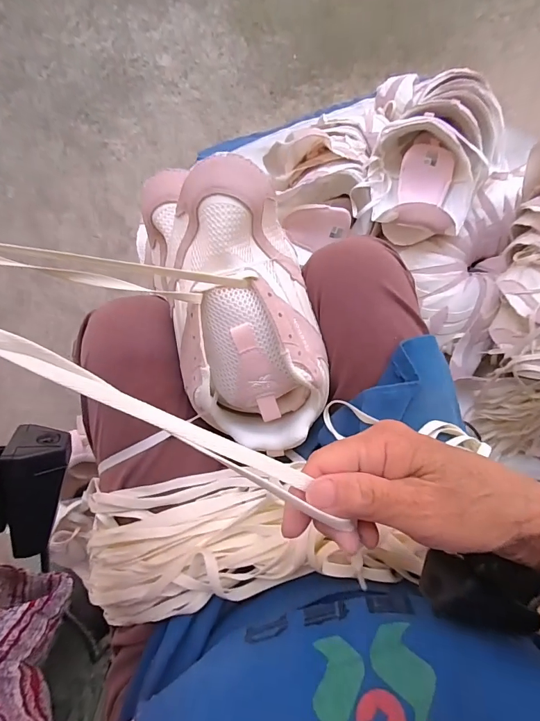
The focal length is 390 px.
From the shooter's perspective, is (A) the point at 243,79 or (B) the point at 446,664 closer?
(B) the point at 446,664

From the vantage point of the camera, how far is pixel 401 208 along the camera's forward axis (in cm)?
65.5

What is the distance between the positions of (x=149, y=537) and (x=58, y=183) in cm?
97.7

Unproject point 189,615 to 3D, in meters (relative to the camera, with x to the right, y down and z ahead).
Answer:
(-0.063, 0.200, 0.304)

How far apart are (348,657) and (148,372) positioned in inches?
9.69

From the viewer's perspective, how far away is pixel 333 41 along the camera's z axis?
107.5cm

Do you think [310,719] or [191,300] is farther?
[191,300]

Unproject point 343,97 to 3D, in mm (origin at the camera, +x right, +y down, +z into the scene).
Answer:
(190, -681, 1005)

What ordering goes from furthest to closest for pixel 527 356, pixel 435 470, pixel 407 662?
pixel 527 356 > pixel 407 662 > pixel 435 470

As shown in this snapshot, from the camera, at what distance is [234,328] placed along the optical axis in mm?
302

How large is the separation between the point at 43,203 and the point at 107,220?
18.2 centimetres

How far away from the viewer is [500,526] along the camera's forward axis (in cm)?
18.0

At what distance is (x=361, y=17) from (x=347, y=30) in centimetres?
5.3

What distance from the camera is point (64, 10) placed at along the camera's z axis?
1156 mm

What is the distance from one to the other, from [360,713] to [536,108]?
1402 millimetres

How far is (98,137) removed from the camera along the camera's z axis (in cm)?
99.7

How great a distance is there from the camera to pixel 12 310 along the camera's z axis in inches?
33.91

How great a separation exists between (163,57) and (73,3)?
1.251 feet

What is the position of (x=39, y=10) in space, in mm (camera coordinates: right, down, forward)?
(-693, -1050, 1165)

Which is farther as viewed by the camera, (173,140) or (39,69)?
(39,69)

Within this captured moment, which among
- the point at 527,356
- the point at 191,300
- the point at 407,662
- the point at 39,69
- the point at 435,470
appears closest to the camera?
the point at 435,470

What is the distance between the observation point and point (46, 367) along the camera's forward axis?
7.33 inches

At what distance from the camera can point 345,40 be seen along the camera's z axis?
106.6cm
